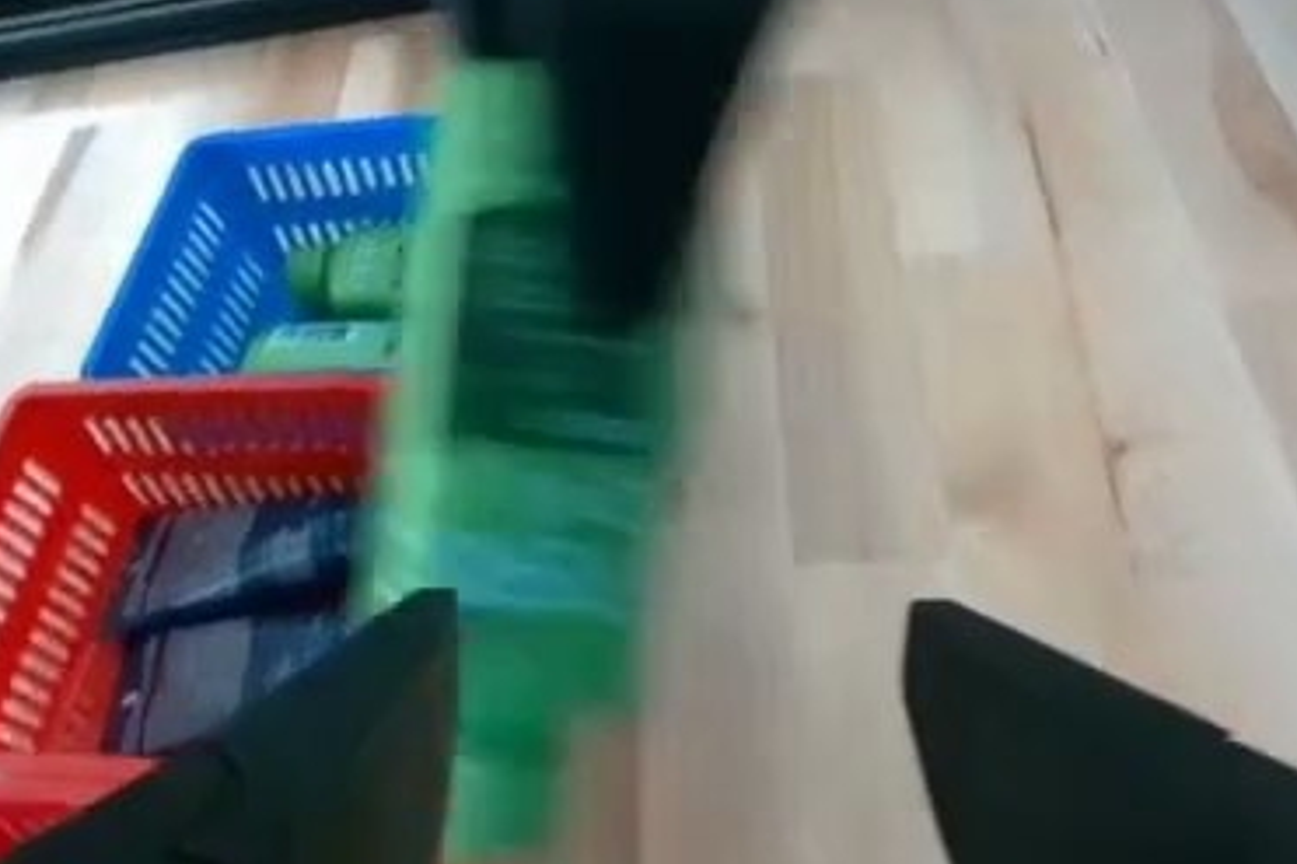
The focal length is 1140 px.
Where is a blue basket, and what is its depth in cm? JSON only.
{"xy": [277, 187], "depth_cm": 40.0}
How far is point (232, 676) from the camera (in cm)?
30.7
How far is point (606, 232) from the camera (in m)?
0.13
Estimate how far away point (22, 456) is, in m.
0.33
